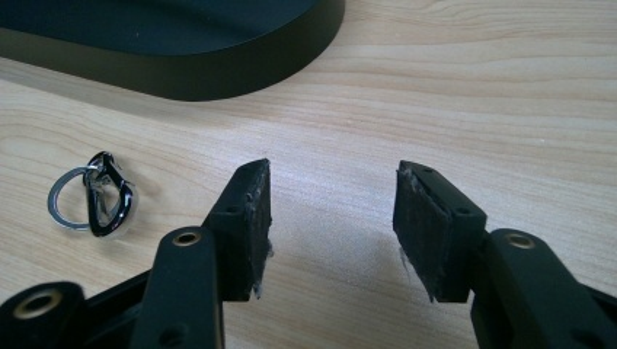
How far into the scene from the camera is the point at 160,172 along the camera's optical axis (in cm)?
14.5

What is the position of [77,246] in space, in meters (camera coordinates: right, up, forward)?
(-0.096, -0.030, 0.131)

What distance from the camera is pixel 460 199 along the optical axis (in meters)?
0.076

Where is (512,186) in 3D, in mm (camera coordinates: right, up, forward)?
(82, -5, 125)

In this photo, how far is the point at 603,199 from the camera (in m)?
0.119

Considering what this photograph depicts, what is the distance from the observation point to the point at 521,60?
0.158 meters

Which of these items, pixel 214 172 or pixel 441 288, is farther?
pixel 214 172

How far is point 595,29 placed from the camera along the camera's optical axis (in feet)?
0.537

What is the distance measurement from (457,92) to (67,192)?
0.190 meters

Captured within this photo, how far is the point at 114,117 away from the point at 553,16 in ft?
0.799

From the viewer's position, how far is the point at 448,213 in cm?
7.2

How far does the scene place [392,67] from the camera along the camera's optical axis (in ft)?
0.536

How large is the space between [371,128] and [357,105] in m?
0.016

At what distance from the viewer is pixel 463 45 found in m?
0.167

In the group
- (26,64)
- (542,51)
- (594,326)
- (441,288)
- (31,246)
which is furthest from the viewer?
(26,64)

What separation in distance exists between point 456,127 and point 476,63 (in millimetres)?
44

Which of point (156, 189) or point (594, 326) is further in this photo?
point (156, 189)

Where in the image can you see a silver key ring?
[93,201]

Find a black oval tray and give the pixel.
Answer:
(181, 50)
